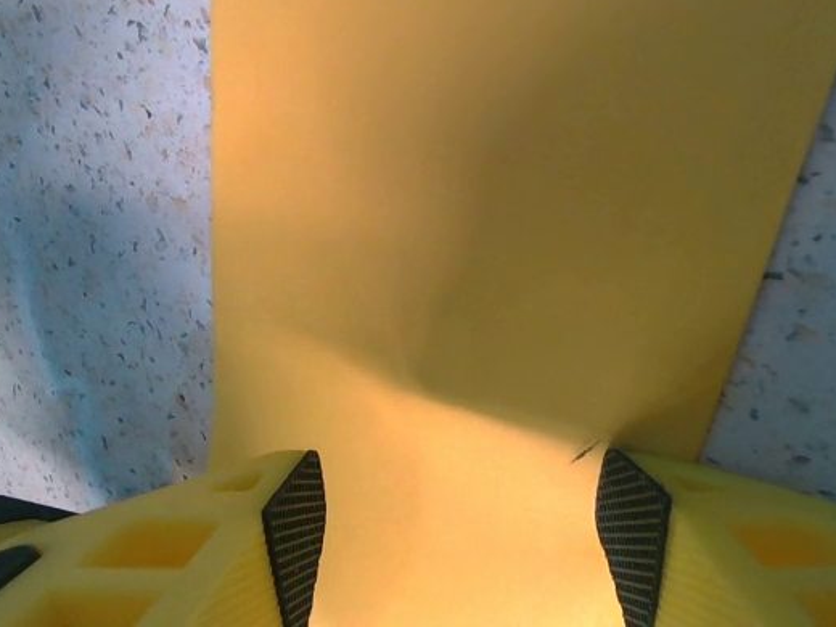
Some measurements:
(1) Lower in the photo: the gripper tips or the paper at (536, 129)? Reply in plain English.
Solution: In the photo, the gripper tips appear lower than the paper at (536, 129).
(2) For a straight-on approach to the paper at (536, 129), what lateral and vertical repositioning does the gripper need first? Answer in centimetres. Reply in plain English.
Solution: The planar move that aligns the end effector with the paper at (536, 129) is 0.9 cm to the right and 4.9 cm up.
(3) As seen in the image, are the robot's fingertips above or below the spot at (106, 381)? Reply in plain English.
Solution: In the image, the robot's fingertips are below the spot at (106, 381).
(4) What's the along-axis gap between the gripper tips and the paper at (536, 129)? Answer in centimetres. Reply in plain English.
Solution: The approach-axis offset between the TCP and the paper at (536, 129) is 1.4 cm.
